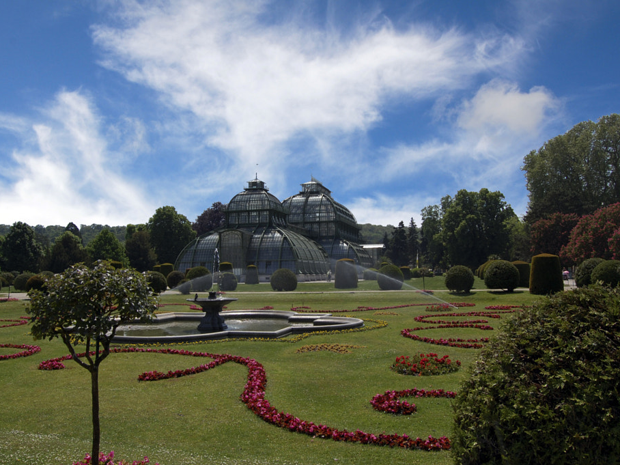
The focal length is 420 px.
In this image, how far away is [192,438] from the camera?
234 inches

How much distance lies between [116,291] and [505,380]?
13.7ft

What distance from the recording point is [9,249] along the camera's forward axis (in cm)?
5552

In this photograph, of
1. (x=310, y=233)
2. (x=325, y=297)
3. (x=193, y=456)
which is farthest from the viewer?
(x=310, y=233)

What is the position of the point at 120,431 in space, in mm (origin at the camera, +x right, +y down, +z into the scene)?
(-2821, 2957, 6211)

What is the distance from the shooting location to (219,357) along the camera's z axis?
11.0 m

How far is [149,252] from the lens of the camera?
2500 inches

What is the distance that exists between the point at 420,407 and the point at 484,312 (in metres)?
14.4

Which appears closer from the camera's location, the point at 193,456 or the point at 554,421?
the point at 554,421

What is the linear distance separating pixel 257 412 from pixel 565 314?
4931 millimetres

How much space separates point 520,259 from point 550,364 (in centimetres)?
5662

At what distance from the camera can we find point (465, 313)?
63.9ft

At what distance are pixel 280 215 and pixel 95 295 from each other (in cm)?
6458

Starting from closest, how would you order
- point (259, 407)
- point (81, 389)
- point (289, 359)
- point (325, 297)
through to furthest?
point (259, 407), point (81, 389), point (289, 359), point (325, 297)

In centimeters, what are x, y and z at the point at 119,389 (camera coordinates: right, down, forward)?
(-380, 313, 831)

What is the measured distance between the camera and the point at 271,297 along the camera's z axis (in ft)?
103

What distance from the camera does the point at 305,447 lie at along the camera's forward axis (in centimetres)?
564

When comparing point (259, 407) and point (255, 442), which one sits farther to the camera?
point (259, 407)

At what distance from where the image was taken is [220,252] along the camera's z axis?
2250 inches

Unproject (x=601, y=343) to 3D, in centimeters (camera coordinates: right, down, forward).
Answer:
(226, 86, 335)

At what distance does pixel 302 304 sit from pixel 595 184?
3952 cm

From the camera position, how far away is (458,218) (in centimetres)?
5983
